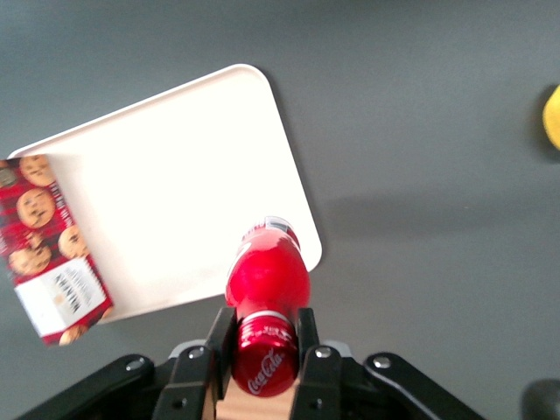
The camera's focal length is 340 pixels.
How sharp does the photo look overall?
Slightly soft and blurry
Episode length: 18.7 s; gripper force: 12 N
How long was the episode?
18.7 s
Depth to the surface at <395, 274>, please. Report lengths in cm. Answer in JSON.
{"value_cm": 42}
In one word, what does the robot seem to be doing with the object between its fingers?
Grasping
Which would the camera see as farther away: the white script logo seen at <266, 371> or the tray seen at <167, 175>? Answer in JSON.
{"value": "tray"}
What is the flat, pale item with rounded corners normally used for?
It is normally used for holding or carrying things.
